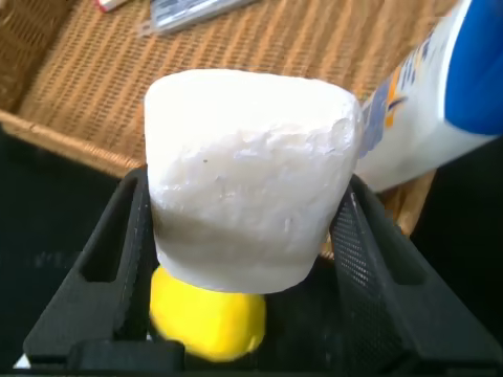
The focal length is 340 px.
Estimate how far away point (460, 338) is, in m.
0.073
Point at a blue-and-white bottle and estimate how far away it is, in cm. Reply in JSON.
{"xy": [468, 85], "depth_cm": 10.5}
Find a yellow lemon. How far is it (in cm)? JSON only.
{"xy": [208, 320], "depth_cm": 20.0}
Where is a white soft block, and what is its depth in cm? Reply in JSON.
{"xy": [247, 167], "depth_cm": 9.9}
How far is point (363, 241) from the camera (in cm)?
9.8
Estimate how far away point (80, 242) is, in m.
0.301
